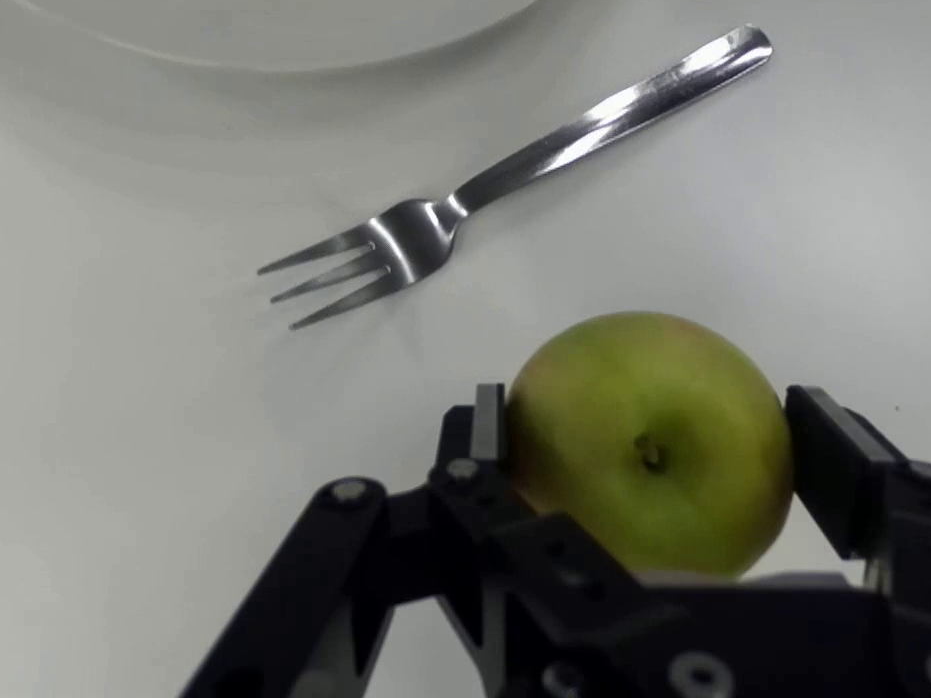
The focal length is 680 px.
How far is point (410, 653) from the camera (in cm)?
20.4
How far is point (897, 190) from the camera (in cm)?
23.7
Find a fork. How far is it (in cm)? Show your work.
Pixel: (416, 240)
Endpoints: (297, 296), (768, 59)
Span in the image = √((768 - 297)² + (296 - 59)²) = 527 px
True span ≈ 17.8 cm
Depth = focal length × true span / span in the image = 680 × 17.8 / 527 = 23.0 cm
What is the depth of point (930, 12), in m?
0.246
